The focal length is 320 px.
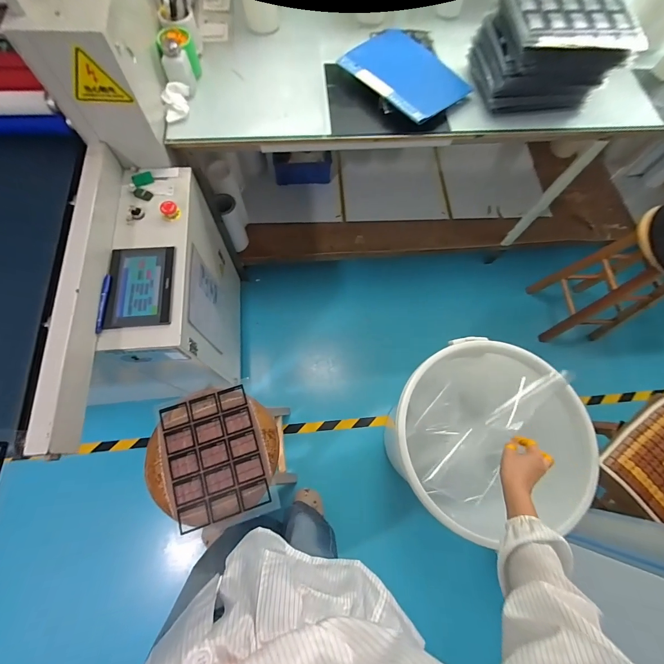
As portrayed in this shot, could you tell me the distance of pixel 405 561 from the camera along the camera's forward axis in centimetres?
123.5

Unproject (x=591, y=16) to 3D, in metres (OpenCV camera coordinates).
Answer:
(0.611, -0.744, 0.757)

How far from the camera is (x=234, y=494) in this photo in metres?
0.70

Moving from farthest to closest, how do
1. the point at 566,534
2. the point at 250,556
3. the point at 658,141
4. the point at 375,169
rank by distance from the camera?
the point at 375,169 > the point at 658,141 > the point at 566,534 > the point at 250,556

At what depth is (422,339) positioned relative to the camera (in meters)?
1.60

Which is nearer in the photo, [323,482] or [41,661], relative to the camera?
[41,661]

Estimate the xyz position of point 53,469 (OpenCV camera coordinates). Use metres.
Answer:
(-0.590, 0.291, 0.680)

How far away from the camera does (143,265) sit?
765mm

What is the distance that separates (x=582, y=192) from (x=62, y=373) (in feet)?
6.92

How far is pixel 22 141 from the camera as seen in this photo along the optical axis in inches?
35.61

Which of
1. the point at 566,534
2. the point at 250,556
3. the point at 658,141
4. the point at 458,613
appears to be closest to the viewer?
the point at 250,556

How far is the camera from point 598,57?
30.99 inches

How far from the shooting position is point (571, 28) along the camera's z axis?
2.447 feet

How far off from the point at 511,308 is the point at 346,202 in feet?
4.89

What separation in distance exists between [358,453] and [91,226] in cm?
120.1

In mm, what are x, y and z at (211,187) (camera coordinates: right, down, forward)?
(-469, -566, 1256)

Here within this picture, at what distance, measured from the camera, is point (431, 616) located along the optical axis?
1142 mm

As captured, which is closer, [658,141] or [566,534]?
[566,534]

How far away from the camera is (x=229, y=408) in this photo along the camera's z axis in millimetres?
759

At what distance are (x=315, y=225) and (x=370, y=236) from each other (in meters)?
0.28

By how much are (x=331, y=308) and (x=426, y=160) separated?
60.38 inches

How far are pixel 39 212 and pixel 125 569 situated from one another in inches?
40.80

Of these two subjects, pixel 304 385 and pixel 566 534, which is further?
pixel 304 385
